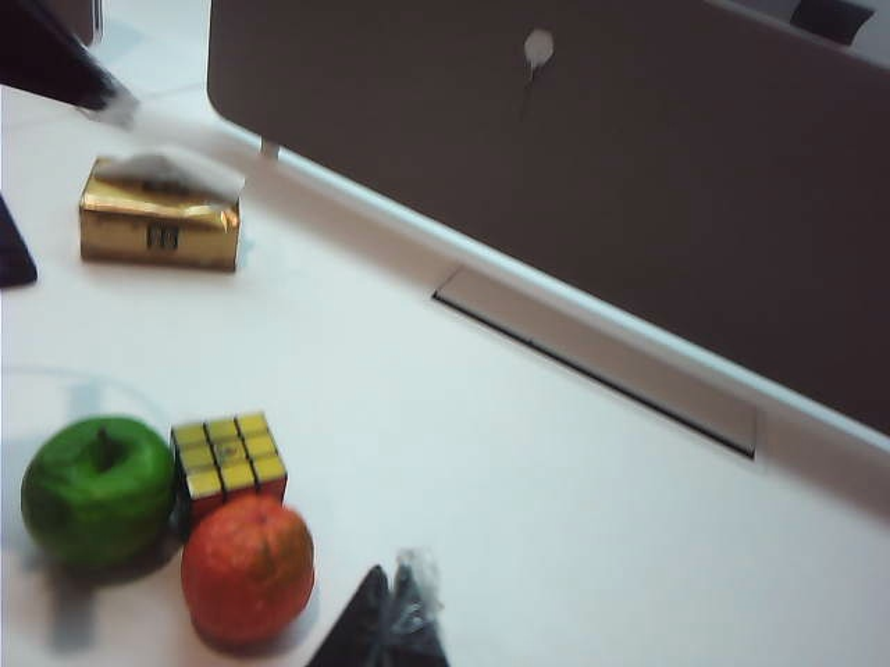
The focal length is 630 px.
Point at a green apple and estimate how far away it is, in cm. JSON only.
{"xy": [98, 485], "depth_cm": 33.9}
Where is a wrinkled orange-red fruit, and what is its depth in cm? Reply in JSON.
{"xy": [248, 573], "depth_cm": 32.8}
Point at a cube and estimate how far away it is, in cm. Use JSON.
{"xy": [227, 457], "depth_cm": 38.9}
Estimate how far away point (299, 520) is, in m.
0.36
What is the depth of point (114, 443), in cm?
36.1
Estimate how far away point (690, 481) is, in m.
0.58
